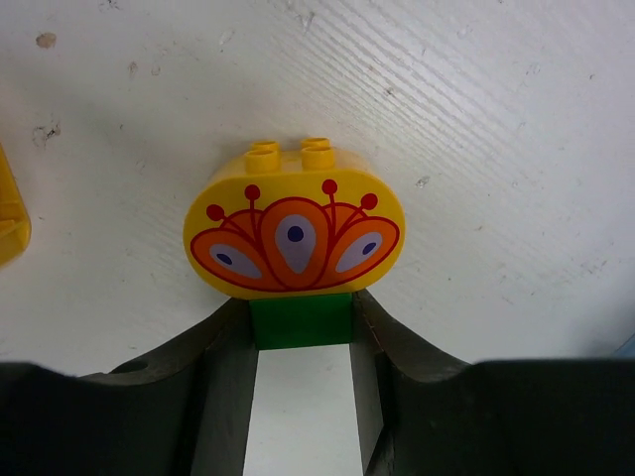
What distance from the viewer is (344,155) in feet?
0.414

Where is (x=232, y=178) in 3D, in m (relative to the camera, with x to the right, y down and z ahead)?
(-0.023, -0.016, 0.103)

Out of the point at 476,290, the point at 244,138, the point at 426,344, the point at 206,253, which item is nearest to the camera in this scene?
the point at 426,344

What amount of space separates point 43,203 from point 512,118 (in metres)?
0.167

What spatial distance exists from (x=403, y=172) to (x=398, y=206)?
4.0 centimetres

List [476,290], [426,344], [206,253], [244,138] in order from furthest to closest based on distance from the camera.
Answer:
1. [476,290]
2. [244,138]
3. [206,253]
4. [426,344]

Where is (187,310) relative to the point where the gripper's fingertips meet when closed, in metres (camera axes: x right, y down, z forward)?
(-0.047, 0.008, 0.004)

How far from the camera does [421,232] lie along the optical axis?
6.07 inches

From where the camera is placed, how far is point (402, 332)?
94 millimetres

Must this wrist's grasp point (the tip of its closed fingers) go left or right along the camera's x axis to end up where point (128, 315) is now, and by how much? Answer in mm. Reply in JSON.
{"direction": "left", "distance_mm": 69}

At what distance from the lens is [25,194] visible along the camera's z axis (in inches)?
5.09

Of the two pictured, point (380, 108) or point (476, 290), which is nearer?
point (380, 108)

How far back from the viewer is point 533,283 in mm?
171

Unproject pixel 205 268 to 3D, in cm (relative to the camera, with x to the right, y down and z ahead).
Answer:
(-3.3, 0.8, 11.3)

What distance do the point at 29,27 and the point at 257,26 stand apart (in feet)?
0.216

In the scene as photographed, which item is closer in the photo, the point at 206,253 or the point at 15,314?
the point at 206,253

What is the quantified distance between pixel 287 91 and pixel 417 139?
0.049m

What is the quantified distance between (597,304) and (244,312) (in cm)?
16.6

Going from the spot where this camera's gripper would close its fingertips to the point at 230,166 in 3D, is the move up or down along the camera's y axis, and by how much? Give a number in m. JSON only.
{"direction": "up", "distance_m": 0.042}

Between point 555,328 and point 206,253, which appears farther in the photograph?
point 555,328

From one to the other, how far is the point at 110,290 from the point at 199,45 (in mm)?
93

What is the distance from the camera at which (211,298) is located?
0.500 feet

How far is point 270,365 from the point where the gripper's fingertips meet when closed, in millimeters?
42

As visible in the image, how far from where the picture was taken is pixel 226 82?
0.125 metres

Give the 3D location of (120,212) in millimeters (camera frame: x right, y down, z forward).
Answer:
(-69, -10, 136)

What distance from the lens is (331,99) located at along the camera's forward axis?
5.18 inches

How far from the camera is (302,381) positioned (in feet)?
0.568
